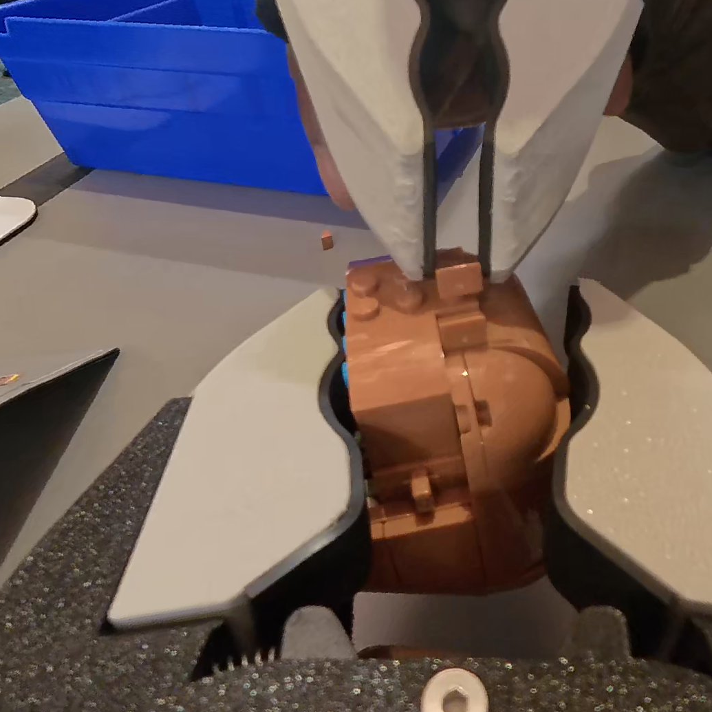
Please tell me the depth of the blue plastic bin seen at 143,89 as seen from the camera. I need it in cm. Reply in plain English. The distance from the camera to the blue plastic bin seen at 143,89 is 36.3 centimetres.
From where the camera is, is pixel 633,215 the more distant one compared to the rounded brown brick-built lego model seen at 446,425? Yes.
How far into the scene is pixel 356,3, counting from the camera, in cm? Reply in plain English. Pixel 356,3 is at a depth of 9.4 centimetres.
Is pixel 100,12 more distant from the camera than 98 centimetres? No.
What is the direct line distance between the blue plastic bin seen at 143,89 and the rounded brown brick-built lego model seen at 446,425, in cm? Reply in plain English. The vector from the blue plastic bin seen at 143,89 to the rounded brown brick-built lego model seen at 446,425 has a length of 35.3 centimetres.
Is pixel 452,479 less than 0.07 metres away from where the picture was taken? No.
